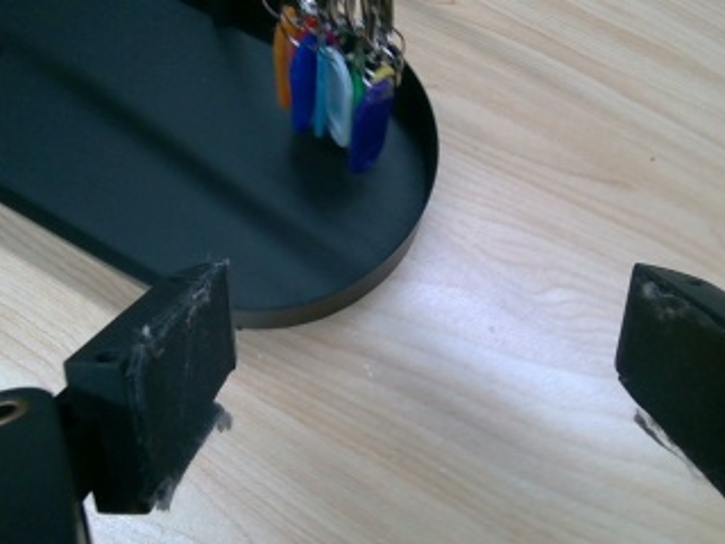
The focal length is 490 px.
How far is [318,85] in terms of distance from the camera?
212 millimetres

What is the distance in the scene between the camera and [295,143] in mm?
241

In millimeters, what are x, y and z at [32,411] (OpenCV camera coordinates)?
(-41, 18, 63)

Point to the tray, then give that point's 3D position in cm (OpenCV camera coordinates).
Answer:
(134, 148), at (-10.7, -5.8, 23.7)

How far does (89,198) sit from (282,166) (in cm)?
8.7

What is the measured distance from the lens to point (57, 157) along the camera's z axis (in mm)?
234

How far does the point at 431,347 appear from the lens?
212 mm

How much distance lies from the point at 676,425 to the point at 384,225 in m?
0.162

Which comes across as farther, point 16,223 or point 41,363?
point 16,223

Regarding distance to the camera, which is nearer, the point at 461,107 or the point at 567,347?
the point at 567,347

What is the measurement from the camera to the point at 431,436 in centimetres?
19.9

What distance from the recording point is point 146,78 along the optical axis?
0.824 feet

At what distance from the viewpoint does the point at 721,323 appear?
0.070 meters

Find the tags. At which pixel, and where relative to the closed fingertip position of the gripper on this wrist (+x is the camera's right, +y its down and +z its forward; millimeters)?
(329, 78), offset (-27, -87, 93)

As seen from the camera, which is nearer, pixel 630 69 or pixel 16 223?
pixel 16 223

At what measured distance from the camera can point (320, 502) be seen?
18.9 cm

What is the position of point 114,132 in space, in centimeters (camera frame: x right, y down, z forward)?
(-11.8, -6.7, 24.0)

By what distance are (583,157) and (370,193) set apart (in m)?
0.114

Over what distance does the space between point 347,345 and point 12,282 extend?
0.145 m
